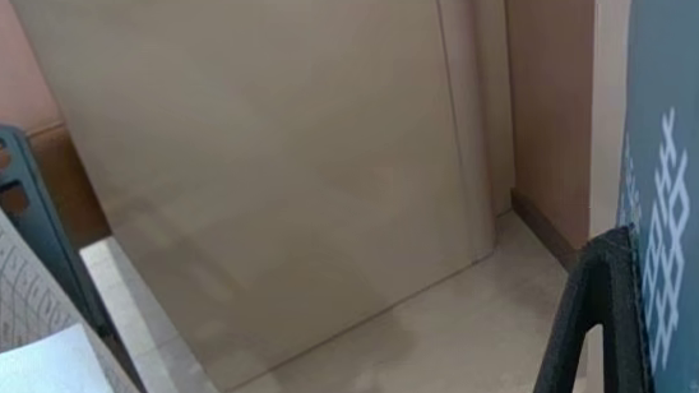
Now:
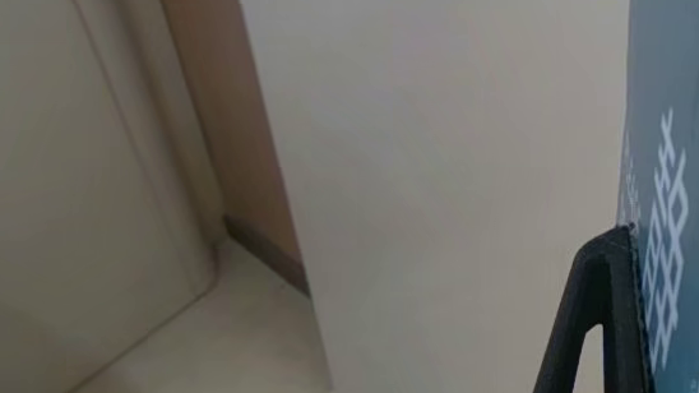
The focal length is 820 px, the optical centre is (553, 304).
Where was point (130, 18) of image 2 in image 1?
[476, 0]
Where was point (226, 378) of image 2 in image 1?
[488, 342]
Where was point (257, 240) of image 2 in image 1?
[536, 217]
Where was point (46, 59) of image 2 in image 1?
[401, 30]
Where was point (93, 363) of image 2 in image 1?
[380, 303]
